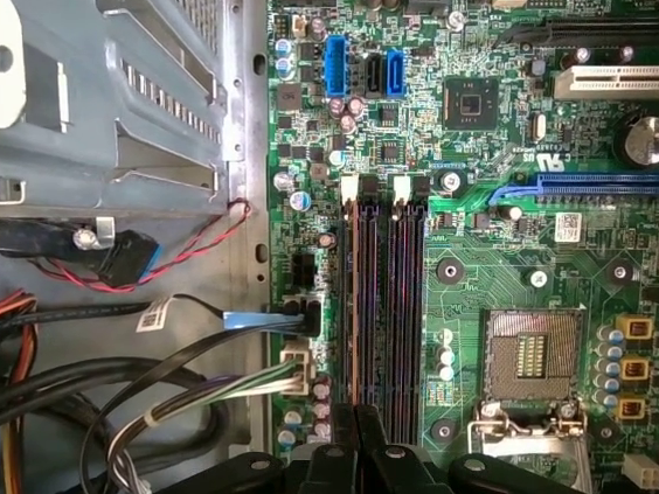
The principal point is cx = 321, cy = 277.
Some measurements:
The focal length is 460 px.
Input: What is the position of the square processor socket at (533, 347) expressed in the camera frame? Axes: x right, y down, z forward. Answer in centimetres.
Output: (9.6, 3.2, 20.8)
